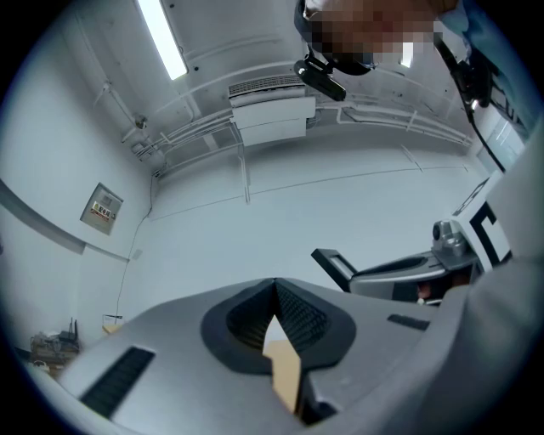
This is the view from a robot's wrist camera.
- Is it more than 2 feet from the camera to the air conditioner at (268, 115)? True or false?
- True
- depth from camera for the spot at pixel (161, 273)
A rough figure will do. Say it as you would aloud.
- Three feet
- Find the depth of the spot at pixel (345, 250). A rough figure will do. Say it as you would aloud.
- Three feet
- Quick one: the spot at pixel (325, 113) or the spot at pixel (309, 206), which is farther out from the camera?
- The spot at pixel (325, 113)
